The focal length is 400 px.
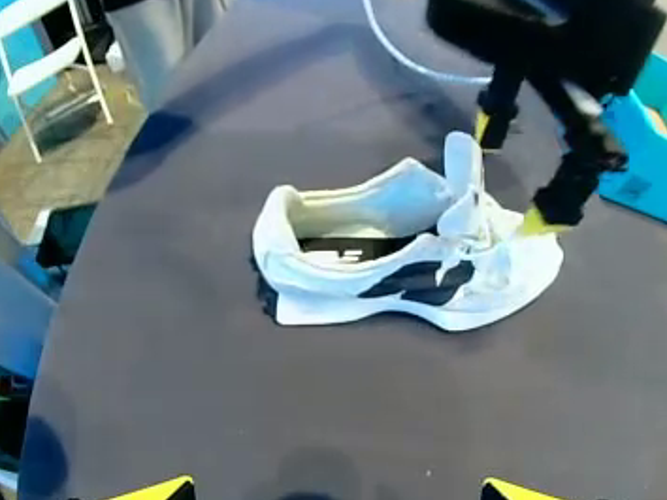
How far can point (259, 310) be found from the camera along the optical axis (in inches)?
14.16

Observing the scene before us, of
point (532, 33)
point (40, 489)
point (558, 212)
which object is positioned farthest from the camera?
point (40, 489)

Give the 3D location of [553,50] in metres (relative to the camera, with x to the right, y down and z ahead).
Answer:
(0.096, -0.098, 0.146)

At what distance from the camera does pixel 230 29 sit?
0.67 metres

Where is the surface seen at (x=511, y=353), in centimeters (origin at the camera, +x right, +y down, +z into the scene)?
(17.1, 9.2, 34.2)

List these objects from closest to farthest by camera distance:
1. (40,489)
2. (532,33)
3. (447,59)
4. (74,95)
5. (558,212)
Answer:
(532,33)
(558,212)
(40,489)
(447,59)
(74,95)

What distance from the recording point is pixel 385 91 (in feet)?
1.79

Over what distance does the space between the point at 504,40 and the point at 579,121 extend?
0.06 meters

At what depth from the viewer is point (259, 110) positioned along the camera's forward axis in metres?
0.52

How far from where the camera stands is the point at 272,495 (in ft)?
0.89

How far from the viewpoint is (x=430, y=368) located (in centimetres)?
33.3

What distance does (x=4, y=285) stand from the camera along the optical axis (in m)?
0.53

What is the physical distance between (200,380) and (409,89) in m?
0.48

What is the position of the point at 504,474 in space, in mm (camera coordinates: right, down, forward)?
(151, 188, 281)

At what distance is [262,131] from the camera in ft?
1.62

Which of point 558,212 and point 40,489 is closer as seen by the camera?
point 558,212

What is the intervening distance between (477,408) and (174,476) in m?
0.27

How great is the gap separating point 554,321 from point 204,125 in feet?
1.60

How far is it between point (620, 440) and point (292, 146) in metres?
0.50

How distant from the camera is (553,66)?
0.15 m

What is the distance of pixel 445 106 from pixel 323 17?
0.34 metres

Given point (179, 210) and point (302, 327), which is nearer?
point (302, 327)

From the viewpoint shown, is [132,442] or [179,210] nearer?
[132,442]
